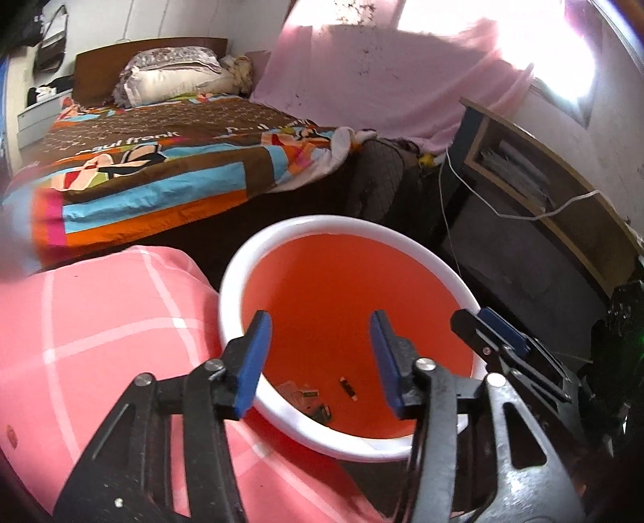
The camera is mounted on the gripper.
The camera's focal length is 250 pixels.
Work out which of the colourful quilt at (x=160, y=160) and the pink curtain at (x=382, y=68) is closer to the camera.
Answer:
the colourful quilt
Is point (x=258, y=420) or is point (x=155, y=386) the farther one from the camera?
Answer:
point (x=258, y=420)
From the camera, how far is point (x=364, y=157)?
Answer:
666 mm
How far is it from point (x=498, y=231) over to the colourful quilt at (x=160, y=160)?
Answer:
1015 mm
